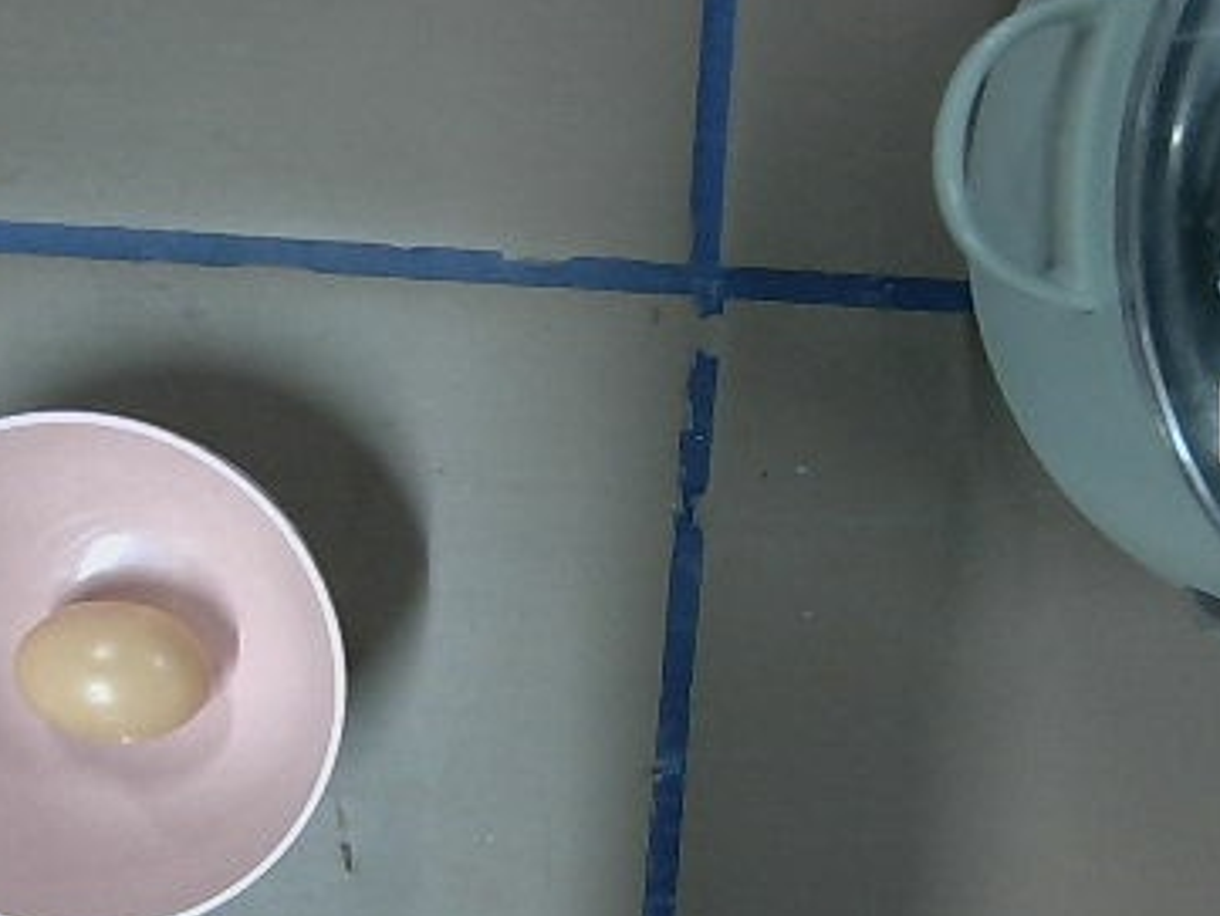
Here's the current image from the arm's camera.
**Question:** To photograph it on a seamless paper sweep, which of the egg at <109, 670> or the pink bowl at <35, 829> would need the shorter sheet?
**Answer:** the egg

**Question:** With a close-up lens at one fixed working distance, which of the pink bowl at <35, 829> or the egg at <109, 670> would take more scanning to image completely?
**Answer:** the pink bowl

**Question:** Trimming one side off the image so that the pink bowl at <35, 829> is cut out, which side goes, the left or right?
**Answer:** left

